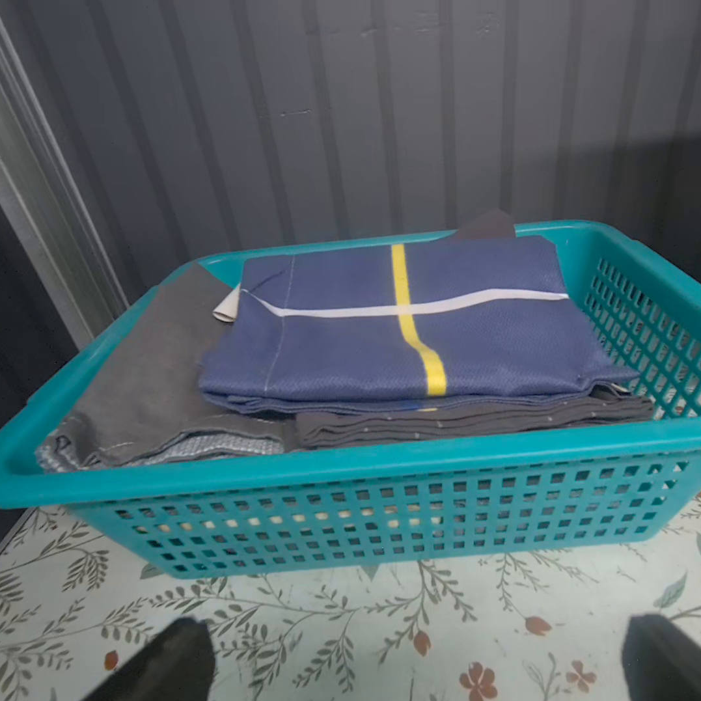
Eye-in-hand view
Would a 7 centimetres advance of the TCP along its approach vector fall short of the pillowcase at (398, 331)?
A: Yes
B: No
A
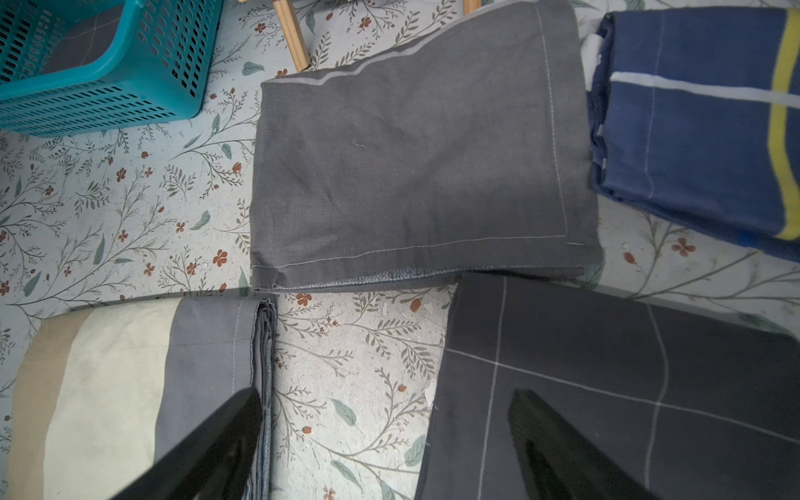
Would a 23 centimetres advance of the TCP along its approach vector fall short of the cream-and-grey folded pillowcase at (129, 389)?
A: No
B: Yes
A
